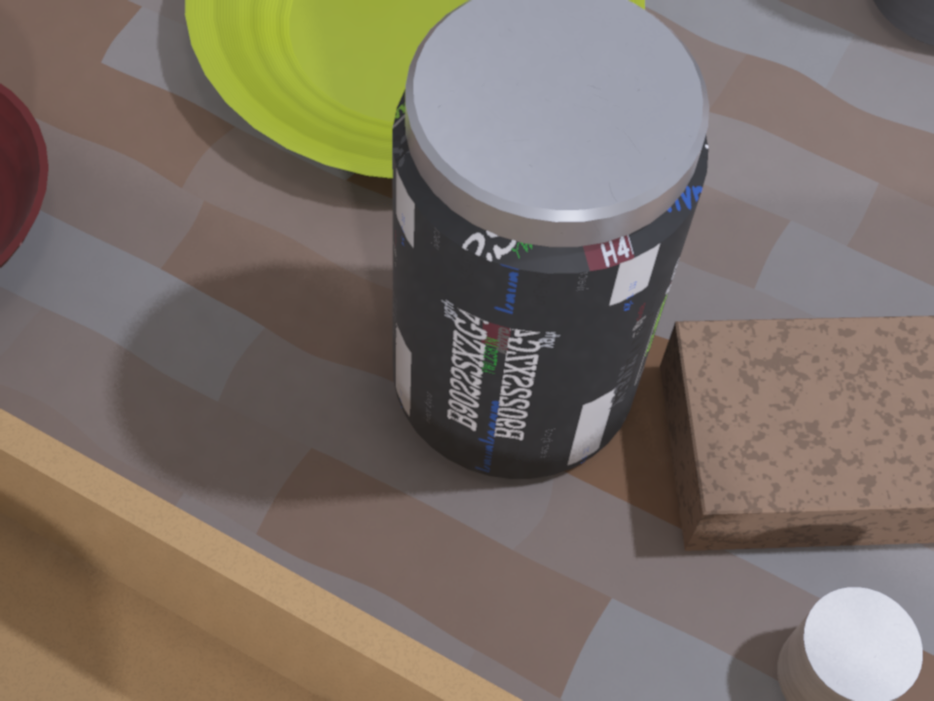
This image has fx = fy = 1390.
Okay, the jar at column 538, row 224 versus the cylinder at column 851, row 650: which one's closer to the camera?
jar
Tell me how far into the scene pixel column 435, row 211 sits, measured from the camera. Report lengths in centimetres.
35.6
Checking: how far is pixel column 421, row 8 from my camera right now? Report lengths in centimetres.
56.4
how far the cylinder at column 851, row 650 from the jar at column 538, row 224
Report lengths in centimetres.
16.9
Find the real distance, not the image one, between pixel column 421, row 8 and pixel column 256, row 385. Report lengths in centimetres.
18.1
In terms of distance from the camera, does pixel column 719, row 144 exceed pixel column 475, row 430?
Yep.
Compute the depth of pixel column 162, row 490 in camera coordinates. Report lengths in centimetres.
46.1
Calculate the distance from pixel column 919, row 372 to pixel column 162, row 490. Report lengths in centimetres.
25.4
